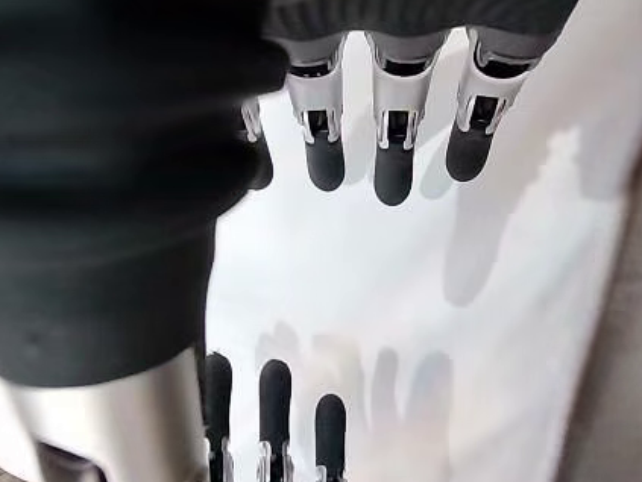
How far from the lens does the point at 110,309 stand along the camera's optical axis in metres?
0.062

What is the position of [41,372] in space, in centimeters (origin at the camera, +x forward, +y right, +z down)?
(6.4, -3.8, 1.8)

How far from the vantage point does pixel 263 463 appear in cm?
19.0

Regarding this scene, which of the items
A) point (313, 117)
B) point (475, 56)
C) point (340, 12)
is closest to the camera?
point (340, 12)

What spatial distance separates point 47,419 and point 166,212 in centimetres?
3.7

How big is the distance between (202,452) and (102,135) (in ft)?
0.193

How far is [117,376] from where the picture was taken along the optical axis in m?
0.067

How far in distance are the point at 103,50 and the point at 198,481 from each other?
2.80 inches

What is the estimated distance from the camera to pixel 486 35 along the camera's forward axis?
10.7 centimetres

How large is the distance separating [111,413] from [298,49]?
105 millimetres

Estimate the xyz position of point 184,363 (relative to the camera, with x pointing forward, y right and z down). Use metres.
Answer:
(0.074, -0.021, 0.019)

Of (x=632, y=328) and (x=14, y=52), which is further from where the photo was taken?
(x=632, y=328)

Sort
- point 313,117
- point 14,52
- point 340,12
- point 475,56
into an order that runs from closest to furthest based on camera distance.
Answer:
point 14,52 < point 340,12 < point 475,56 < point 313,117

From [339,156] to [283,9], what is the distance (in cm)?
12.9

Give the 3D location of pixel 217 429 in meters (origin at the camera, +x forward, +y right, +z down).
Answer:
(0.180, -0.040, 0.074)

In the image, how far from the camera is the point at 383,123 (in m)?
0.171

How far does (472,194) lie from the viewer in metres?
0.244

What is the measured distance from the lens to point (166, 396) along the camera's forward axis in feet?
0.237

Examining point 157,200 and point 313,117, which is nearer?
point 157,200

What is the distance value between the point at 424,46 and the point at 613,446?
213 mm

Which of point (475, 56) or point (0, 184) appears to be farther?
point (475, 56)

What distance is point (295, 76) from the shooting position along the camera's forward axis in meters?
0.161

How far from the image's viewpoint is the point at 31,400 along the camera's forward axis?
6.7 centimetres
